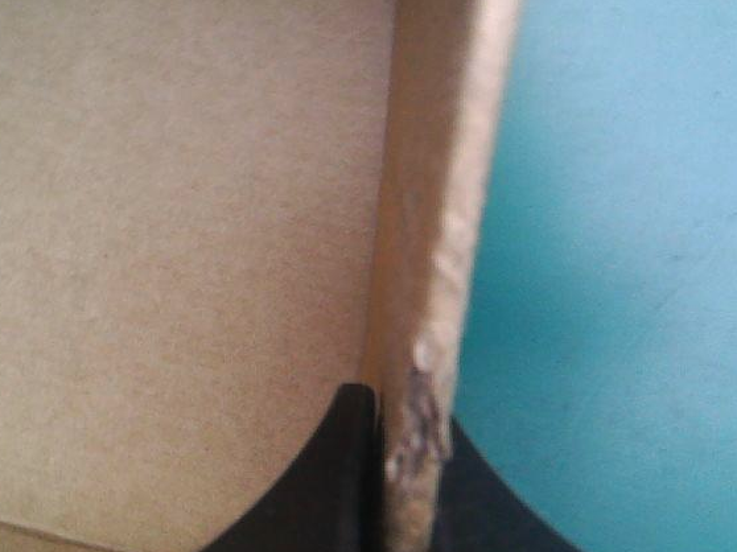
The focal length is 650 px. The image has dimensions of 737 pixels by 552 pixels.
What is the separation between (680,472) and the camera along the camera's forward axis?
17.1 centimetres

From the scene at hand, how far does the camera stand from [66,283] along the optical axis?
0.573ft

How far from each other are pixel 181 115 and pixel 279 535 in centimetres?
11.9

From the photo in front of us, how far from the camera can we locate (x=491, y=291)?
169mm

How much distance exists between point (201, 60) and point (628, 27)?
4.03 inches

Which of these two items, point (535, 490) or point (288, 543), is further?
point (535, 490)

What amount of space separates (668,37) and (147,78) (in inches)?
4.95

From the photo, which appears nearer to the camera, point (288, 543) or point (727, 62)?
point (288, 543)

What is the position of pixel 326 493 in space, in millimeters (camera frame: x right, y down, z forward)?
(-5, 27, 82)

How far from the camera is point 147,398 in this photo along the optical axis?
0.574 ft

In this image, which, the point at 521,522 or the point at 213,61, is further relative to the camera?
the point at 213,61

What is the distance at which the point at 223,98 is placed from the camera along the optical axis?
161 mm

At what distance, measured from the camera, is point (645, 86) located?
154mm

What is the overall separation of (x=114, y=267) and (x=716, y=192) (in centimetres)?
15.2

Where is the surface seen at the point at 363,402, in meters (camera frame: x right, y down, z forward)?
(-0.001, 0.021, 0.109)

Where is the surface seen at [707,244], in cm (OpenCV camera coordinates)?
(8.3, -0.8, 15.9)

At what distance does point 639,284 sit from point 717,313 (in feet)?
0.07

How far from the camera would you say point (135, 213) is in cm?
16.9

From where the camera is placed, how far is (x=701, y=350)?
6.46 inches

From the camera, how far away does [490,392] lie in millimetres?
175

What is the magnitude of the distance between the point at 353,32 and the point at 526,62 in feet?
0.14
